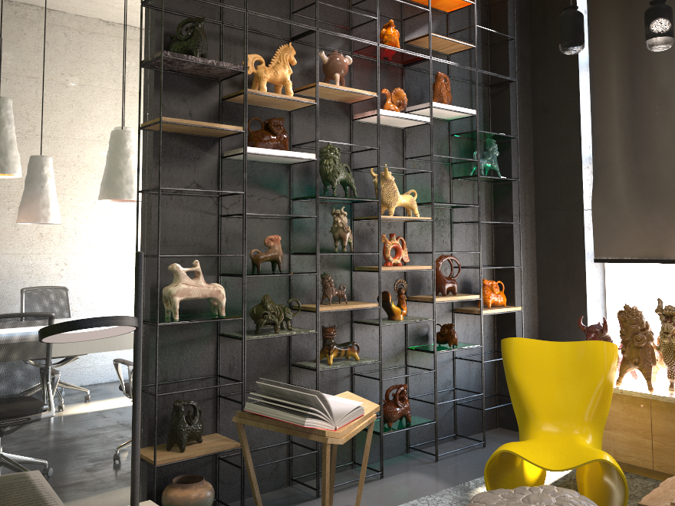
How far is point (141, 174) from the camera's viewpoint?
12.0ft

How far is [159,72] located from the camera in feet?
11.9

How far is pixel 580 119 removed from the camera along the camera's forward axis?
5.19 meters

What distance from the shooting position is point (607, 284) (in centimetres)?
536

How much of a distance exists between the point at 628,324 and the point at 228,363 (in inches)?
96.8

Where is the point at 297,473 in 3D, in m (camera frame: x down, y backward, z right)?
(1.33, -4.25, -0.24)

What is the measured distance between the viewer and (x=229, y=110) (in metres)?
3.92

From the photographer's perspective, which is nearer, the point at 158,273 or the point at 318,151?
the point at 158,273

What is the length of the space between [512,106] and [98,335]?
4525 millimetres

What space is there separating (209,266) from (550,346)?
79.7 inches

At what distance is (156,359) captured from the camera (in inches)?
133

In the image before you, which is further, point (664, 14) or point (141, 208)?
point (141, 208)

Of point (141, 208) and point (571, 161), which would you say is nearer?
point (141, 208)

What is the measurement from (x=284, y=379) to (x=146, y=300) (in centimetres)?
100

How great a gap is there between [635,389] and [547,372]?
0.77m

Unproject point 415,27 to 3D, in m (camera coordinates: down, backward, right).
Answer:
(-1.67, -4.91, 0.58)

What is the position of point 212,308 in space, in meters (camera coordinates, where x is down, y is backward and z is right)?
(0.30, -3.72, -0.68)

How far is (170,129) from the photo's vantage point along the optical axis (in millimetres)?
3619

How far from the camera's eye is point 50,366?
337 cm

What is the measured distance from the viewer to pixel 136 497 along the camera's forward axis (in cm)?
145

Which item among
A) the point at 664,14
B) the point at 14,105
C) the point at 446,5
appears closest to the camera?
the point at 664,14

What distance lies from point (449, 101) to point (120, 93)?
7.80 ft

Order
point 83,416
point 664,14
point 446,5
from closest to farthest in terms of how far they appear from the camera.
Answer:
point 664,14
point 83,416
point 446,5
